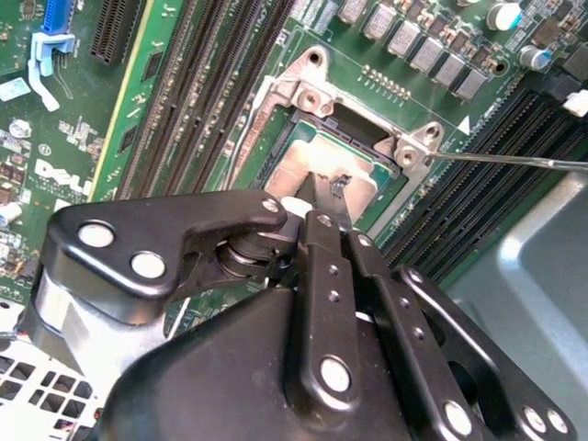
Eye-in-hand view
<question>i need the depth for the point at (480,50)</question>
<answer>Close to 13.2cm.</answer>
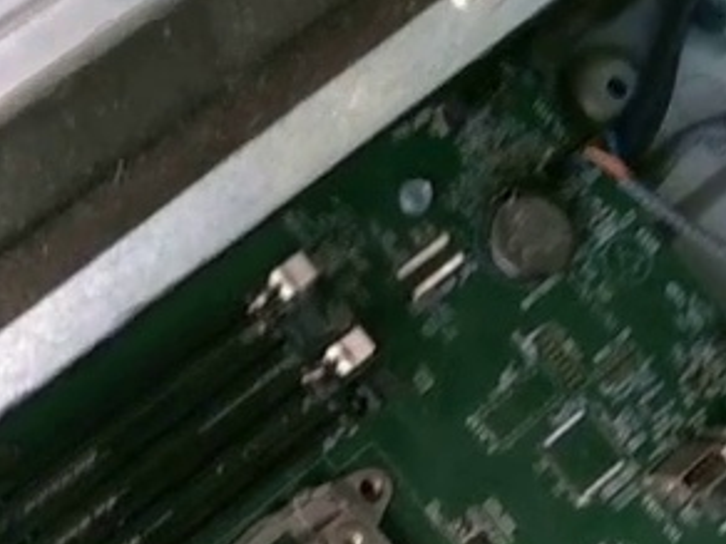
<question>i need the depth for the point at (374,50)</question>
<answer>Close to 8.4cm.</answer>
